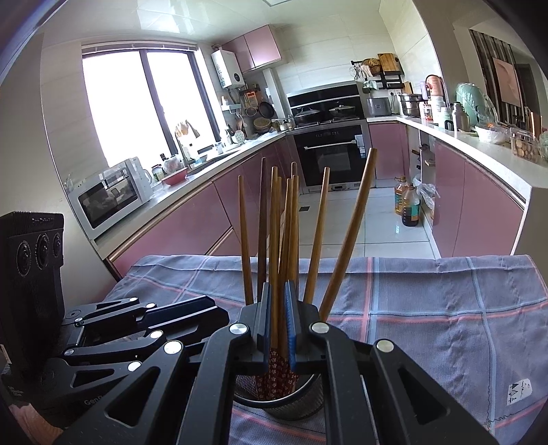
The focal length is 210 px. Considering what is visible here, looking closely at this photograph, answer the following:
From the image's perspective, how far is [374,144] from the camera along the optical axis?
1846 millimetres

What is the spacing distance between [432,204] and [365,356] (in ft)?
4.861

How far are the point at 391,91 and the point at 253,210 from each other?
7.187 feet

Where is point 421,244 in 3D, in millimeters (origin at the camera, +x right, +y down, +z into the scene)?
(1043, 53, 1246)

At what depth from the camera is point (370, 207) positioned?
1.849 metres

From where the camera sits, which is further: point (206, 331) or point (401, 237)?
point (401, 237)

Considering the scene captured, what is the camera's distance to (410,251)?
123.9 cm

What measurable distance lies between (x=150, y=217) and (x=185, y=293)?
0.562m

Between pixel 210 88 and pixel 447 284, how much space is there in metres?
2.564

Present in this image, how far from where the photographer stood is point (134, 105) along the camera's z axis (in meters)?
1.158

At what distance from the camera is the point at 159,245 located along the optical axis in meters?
0.802

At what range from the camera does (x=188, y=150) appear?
1552 mm

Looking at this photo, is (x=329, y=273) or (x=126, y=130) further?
(x=126, y=130)

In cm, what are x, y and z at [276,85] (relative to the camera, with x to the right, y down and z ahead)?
(1.1, -196.7, 221.1)

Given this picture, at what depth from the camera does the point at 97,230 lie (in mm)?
689

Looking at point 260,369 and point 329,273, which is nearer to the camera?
point 260,369

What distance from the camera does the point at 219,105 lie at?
76.56 inches
